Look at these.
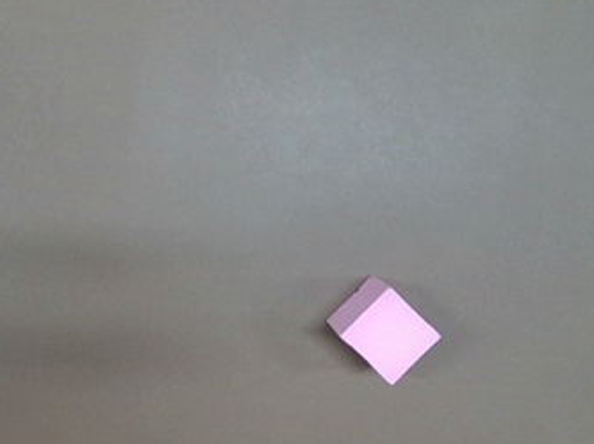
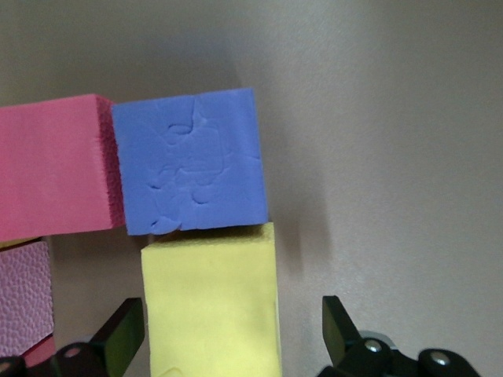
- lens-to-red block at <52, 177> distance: 5 inches
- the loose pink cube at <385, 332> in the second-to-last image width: 3 inches
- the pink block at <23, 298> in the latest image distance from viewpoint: 7 inches
